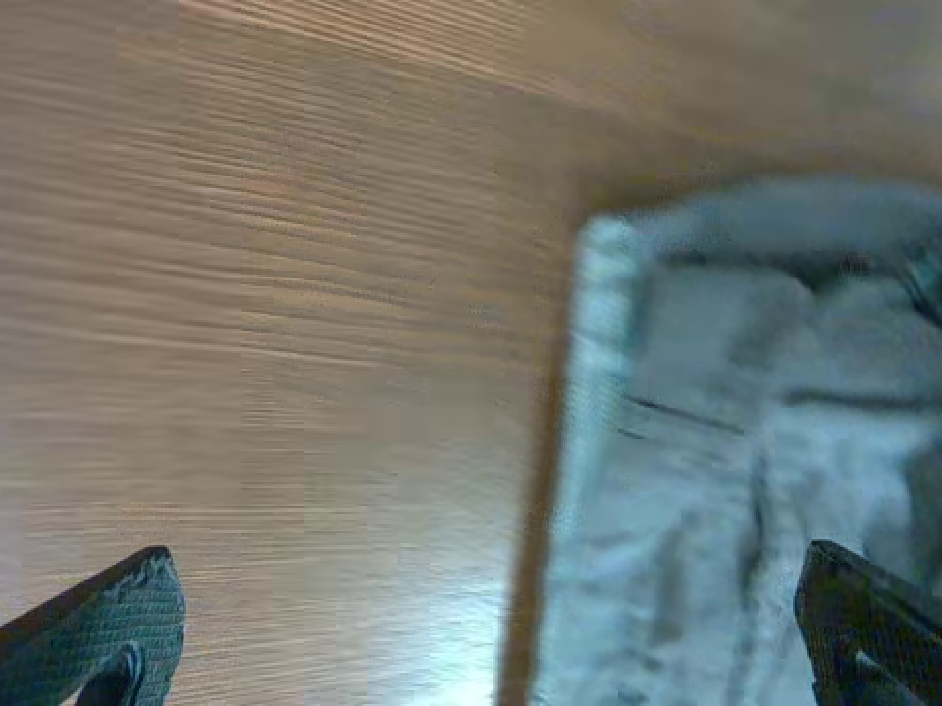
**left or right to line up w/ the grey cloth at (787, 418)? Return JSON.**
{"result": "right"}

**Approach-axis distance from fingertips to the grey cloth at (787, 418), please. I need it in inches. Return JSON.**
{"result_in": 7.1}

